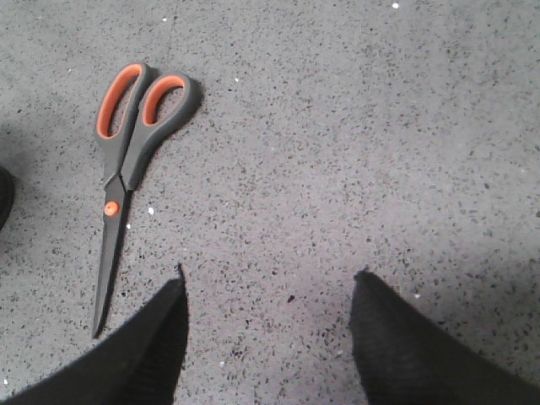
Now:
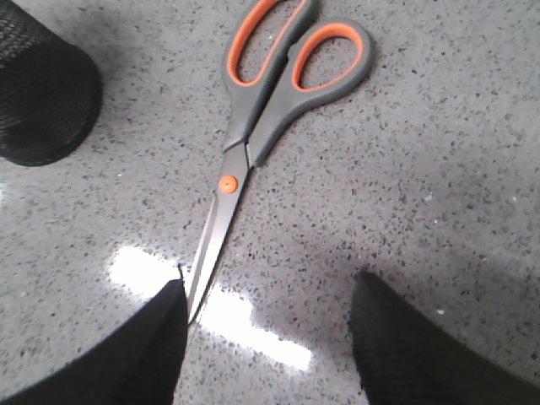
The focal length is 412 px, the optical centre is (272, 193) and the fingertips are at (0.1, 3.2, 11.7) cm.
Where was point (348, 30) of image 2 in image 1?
[174, 79]
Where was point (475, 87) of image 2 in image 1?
[271, 83]
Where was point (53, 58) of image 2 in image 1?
out of view
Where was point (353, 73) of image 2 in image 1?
[183, 102]
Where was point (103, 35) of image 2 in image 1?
[11, 149]
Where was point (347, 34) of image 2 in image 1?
[175, 82]
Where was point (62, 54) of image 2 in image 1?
out of view
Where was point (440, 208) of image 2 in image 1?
[270, 166]
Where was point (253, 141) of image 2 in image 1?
[125, 172]
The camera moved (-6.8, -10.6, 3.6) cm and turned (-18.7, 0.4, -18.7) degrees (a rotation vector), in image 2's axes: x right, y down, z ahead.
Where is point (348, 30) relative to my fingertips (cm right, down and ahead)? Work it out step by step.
In image 1: (174, 79)
Lens distortion: small
With the camera's turn undone = (174, 79) rotated by (18.7, -0.4, 18.7) degrees = (227, -118)
Shift in y = -118 − 30 = -148 px
Pixels from centre = -118 − 193 = -311 px
Depth = (focal length × move down − pixels from centre × move ahead) / shift = (412 × (-10.6) − (-311) × 3.6) / (-148) = (-4367.2 − (-1119.6)) / (-148) = -3247.6 / (-148) = 21.9 cm
Right of the camera = (x − centre x) × depth / focal length = (348 − 272) × 21.9 / 412 = 4.0 cm
Down from the camera = (y − centre y) × depth / focal length = (30 − 193) × 21.9 / 412 = -8.7 cm
From the fingertips = (right, down, depth) − fingertips = (4.0, -8.7, 21.9) − (0.1, 3.2, 11.7) = (3.9, -11.9, 10.2) cm
Would the fingertips close on that exact spot? no
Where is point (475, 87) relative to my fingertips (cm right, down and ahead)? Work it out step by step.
In image 1: (271, 83)
Lens distortion: small
With the camera's turn undone = (271, 83) rotated by (18.7, -0.4, 18.7) degrees = (333, -72)
Shift in y = -72 − 87 = -159 px
Pixels from centre = -72 − 193 = -265 px
Depth = (focal length × move down − pixels from centre × move ahead) / shift = (412 × (-10.6) − (-265) × 3.6) / (-159) = (-4367.2 − (-954)) / (-159) = -3413.2 / (-159) = 21.5 cm
Right of the camera ≈ 10.4 cm
Down from the camera ≈ -5.5 cm
From the fingertips = (right, down, depth) − fingertips = (10.4, -5.5, 21.5) − (0.1, 3.2, 11.7) = (10.3, -8.7, 9.8) cm
Would the fingertips close on that exact spot? no
